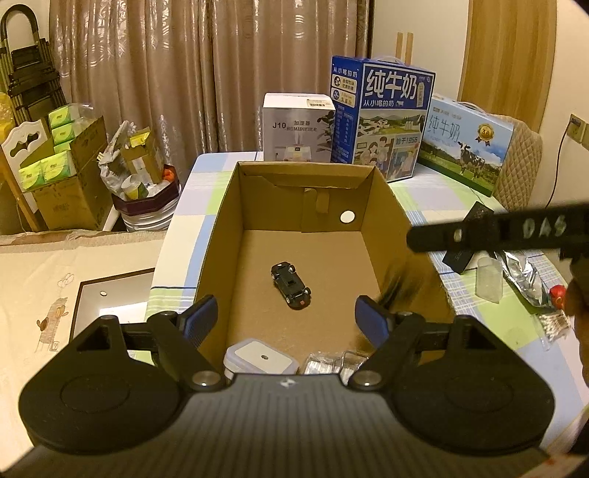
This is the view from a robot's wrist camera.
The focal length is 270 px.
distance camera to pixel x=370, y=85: 17.1 in
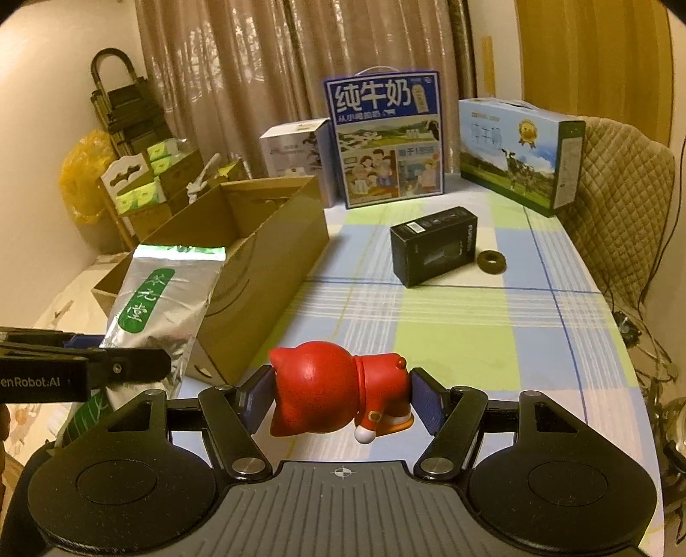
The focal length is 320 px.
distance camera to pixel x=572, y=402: 10.4 in
